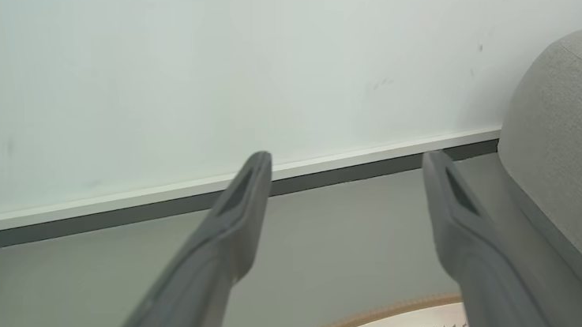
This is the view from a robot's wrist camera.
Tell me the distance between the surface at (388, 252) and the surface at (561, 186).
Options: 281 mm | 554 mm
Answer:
281 mm
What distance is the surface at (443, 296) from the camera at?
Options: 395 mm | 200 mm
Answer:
395 mm
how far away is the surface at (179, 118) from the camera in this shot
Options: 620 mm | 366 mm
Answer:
620 mm
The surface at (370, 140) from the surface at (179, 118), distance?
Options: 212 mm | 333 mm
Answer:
333 mm
